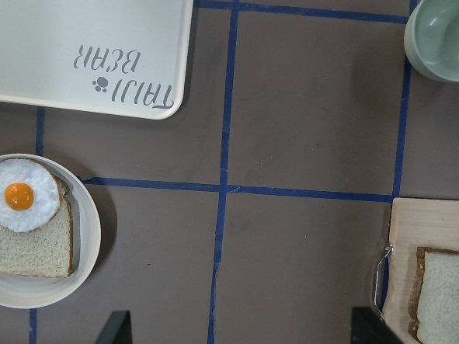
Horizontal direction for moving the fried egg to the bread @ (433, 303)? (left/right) Right
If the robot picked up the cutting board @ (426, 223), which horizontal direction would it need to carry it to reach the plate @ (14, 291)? Left
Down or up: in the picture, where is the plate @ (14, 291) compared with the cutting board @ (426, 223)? Down
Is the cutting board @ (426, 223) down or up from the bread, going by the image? Up
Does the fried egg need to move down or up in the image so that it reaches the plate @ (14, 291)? Down
